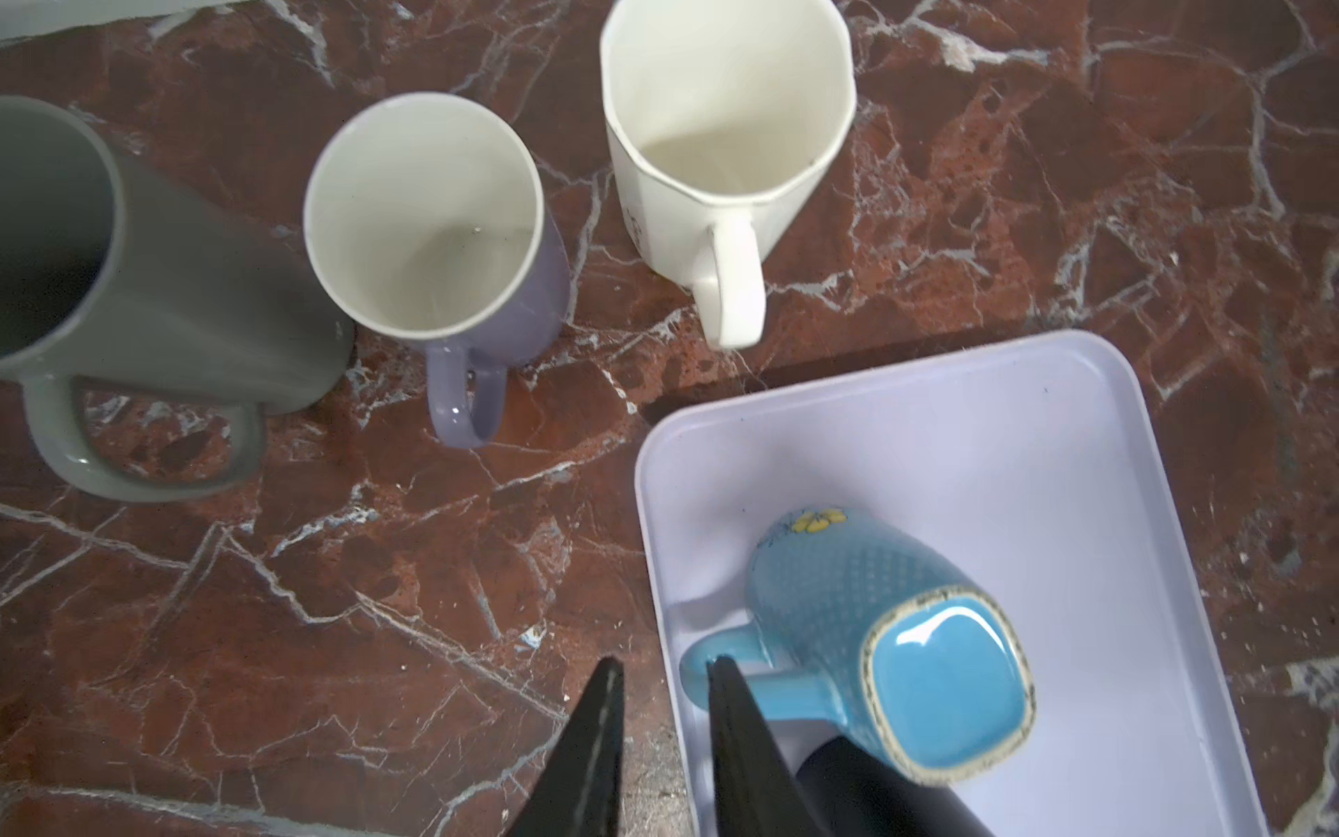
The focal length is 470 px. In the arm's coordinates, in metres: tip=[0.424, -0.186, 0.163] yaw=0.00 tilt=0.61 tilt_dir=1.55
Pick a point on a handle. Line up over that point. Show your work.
Handle: pixel (467, 425)
Where the gripper would land: (657, 571)
Error right in the image ≈ -0.075 m
Error up in the image ≈ 0.060 m
Image right, in the arm's axes = (cos(yaw), sin(yaw)) = (cos(0.00), sin(0.00)) = (1.000, 0.000)
Image up, in the arm's axes = (-sin(yaw), cos(yaw)) = (0.000, 1.000)
Move = error right · image right + error up · image up = -0.075 · (1.000, 0.000) + 0.060 · (0.000, 1.000) = (-0.075, 0.060) m
Target = tip + move = (0.424, -0.186) + (-0.075, 0.060) = (0.349, -0.126) m
Distance to move = √((-0.075)² + 0.060²) = 0.096 m
Lined up before moving (within 0.02 m)? 0.096 ≥ 0.02, so no
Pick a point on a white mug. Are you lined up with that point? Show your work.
White mug: pixel (727, 79)
Where the gripper would land: (657, 571)
Error right in the image ≈ 0.028 m
Error up in the image ≈ 0.193 m
Image right, in the arm's axes = (cos(yaw), sin(yaw)) = (cos(0.00), sin(0.00)) = (1.000, 0.000)
Image up, in the arm's axes = (-sin(yaw), cos(yaw)) = (0.000, 1.000)
Move = error right · image right + error up · image up = 0.028 · (1.000, 0.000) + 0.193 · (0.000, 1.000) = (0.028, 0.193) m
Target = tip + move = (0.424, -0.186) + (0.028, 0.193) = (0.452, 0.007) m
Distance to move = √(0.028² + 0.193²) = 0.195 m
Lined up (within 0.02 m)? 0.195 ≥ 0.02, so no
